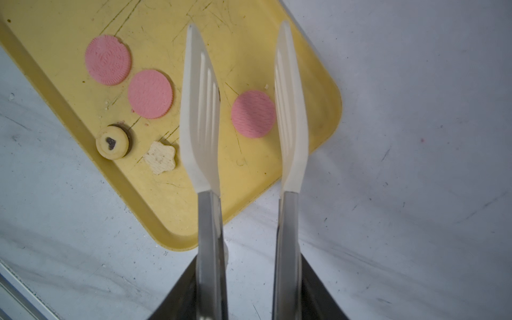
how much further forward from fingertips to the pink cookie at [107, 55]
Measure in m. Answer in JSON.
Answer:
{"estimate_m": 0.130}
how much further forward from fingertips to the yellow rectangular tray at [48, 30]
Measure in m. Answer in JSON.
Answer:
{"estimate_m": 0.143}
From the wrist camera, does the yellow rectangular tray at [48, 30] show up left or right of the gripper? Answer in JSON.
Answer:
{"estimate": "left"}
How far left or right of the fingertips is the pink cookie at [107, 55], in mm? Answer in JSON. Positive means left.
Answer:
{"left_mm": 136}
